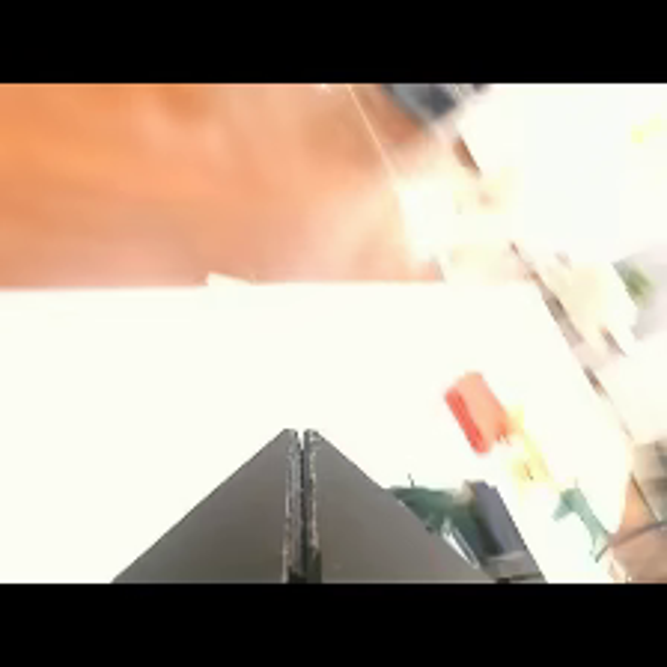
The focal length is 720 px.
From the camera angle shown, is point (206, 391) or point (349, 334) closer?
point (206, 391)

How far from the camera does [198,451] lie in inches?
30.30

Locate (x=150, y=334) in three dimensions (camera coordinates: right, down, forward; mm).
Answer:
(-177, -11, 790)

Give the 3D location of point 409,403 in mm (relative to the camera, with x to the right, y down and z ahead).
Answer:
(176, 104, 1277)

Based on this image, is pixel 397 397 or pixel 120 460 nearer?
pixel 120 460

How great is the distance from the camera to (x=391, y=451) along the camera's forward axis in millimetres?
1138

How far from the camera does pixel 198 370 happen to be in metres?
0.830

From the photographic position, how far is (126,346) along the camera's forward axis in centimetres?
75.0

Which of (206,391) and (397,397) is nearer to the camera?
(206,391)

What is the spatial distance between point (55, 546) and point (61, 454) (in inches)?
3.21

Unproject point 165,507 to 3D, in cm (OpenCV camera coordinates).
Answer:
(-14.2, 15.8, 69.6)

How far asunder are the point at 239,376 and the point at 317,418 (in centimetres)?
15.8

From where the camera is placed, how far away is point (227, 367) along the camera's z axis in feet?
2.896

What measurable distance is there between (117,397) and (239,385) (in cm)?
20.6

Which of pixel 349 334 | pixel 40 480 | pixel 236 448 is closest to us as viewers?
pixel 40 480

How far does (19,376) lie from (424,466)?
758 millimetres

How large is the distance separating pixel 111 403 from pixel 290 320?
1.357 feet

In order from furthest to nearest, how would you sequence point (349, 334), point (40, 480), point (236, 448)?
point (349, 334) → point (236, 448) → point (40, 480)

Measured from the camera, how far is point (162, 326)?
2.671 feet

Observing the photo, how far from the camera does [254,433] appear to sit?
2.844 feet

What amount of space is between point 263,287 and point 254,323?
8.6cm

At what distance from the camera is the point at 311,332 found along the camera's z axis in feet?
3.622

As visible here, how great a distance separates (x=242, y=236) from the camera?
107.1 centimetres
